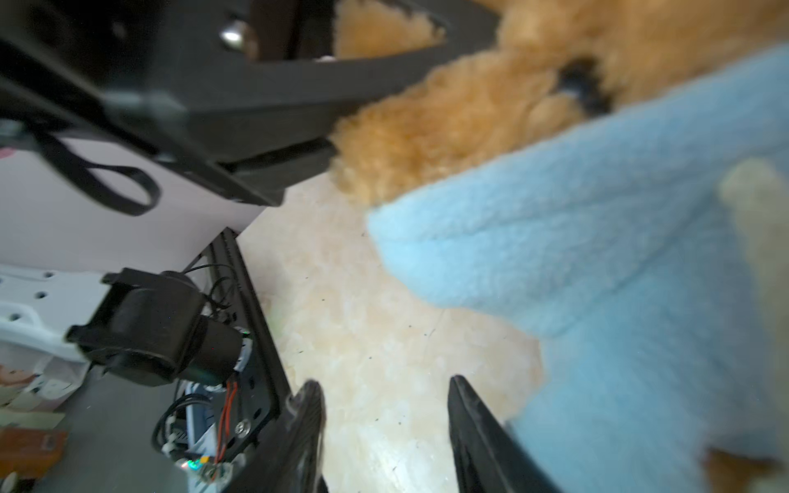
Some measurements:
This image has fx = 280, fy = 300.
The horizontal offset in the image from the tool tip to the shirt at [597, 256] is 1.7 inches to the right.
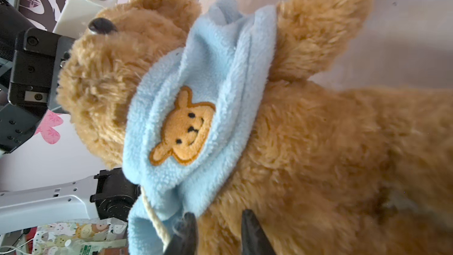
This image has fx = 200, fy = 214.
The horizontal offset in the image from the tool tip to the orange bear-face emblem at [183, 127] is 0.6 inches to the left.
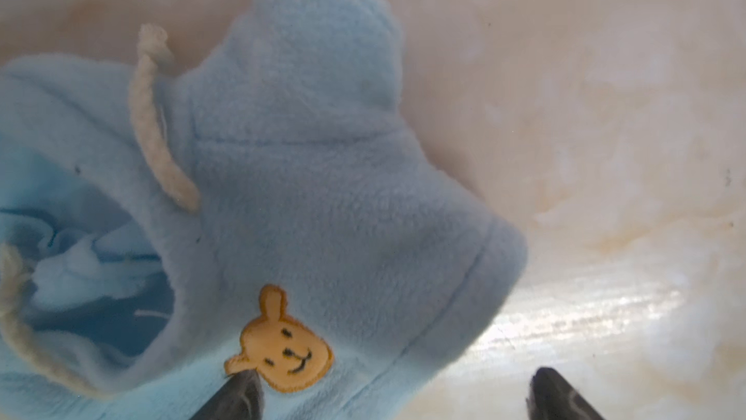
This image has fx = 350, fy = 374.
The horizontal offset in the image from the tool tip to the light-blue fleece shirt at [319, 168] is 0.7 inches to the left.
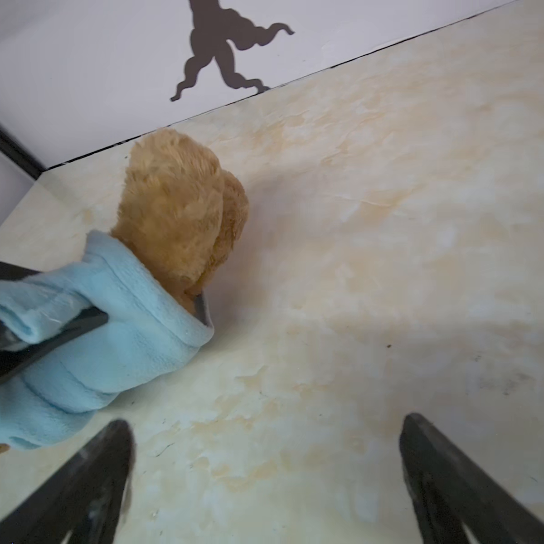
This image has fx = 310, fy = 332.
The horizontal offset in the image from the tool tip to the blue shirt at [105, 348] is 3.8 inches to the left.
